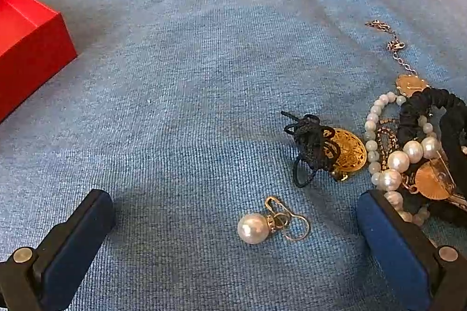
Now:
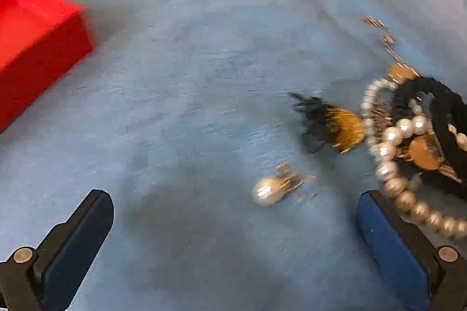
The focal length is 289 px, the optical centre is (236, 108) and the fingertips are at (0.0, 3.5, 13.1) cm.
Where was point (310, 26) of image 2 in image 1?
[309, 31]
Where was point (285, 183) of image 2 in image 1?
[271, 221]
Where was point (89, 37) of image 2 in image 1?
[73, 42]
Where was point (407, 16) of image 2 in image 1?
[415, 19]
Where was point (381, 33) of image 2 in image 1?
[387, 38]
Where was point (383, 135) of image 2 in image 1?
[388, 161]
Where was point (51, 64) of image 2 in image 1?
[35, 69]
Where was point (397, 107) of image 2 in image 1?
[405, 127]
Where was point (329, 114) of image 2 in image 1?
[326, 137]
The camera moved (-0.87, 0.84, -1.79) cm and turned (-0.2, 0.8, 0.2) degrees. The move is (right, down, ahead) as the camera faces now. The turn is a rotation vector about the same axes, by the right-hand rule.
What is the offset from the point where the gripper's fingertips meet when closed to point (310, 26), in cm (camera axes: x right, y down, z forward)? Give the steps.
Same point in image 1: (309, 31)
Lens distortion: small
With the camera's turn undone = (309, 31) rotated by (0.2, -0.8, -0.2) degrees = (305, 30)
Shift in x = 305 − 310 = -5 px, too small to triangulate
Estimated depth ≈ 20.8 cm
Right of the camera ≈ 5.6 cm
Down from the camera ≈ -6.3 cm
From the fingertips = (right, down, depth) − fingertips = (5.6, -6.3, 20.8) − (0.0, 3.5, 13.1) = (5.6, -9.8, 7.7) cm
Would the fingertips close on that exact spot? no
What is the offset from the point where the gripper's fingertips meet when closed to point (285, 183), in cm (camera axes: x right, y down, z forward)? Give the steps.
Same point in image 1: (271, 221)
Lens distortion: too large to triangulate
Estimated depth ≈ 12.5 cm
Right of the camera ≈ 2.2 cm
Down from the camera ≈ 3.4 cm
From the fingertips = (right, down, depth) − fingertips = (2.2, 3.4, 12.5) − (0.0, 3.5, 13.1) = (2.2, -0.1, -0.6) cm
Would the fingertips close on that exact spot? maybe
